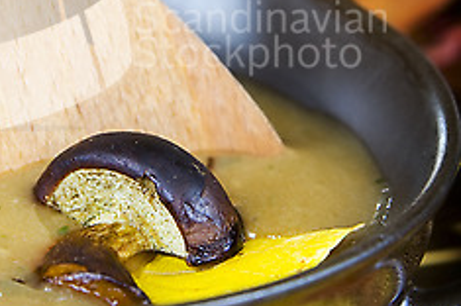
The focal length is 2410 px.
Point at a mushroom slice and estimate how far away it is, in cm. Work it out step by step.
Pixel: (146, 195)
Endpoints: (53, 159), (242, 232)
Size in the image = √((242 − 53)² + (232 − 159)²) = 203 px
Actual size ≈ 4.0 cm
Distance = focal length × actual size ÷ size in the image = 2410 × 4.0 ÷ 203 = 47.5 cm
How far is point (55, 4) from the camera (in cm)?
51.4
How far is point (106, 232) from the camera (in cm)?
47.8
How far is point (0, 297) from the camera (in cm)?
46.1
